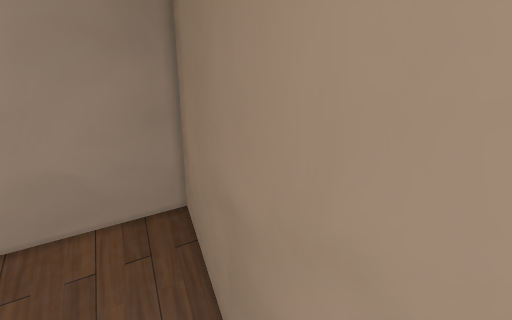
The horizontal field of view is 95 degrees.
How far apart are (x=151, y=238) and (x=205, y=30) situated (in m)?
0.940

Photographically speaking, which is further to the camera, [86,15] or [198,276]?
[198,276]

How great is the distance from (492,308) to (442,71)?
0.389 ft

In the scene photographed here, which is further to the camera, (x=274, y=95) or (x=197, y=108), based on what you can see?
(x=197, y=108)

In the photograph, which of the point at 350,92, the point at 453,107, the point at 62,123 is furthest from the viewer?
the point at 62,123

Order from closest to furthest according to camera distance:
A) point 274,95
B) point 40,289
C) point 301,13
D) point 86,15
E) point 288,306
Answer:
1. point 301,13
2. point 274,95
3. point 288,306
4. point 86,15
5. point 40,289

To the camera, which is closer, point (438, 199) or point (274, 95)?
point (438, 199)

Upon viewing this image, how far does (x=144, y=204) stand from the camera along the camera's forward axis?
1.069m

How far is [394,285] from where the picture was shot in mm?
165

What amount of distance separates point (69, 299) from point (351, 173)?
111.4 cm

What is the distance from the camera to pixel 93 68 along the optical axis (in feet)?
2.074

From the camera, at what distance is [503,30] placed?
0.094 metres

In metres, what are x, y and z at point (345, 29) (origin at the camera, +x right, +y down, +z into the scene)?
(0.061, -0.089, 0.160)

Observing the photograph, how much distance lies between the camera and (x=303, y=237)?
26.0cm

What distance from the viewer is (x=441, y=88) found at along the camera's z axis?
0.117 m

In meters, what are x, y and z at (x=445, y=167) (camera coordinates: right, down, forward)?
(0.098, 0.004, 0.122)

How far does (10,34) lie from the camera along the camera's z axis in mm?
522

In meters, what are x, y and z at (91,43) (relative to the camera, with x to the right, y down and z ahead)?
(-0.414, -0.293, 0.594)

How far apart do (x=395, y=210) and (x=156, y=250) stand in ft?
3.525

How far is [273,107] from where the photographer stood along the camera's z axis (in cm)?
26.4

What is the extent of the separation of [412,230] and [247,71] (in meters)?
0.248

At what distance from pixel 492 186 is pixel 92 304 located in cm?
113.6

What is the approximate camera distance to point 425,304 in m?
0.147
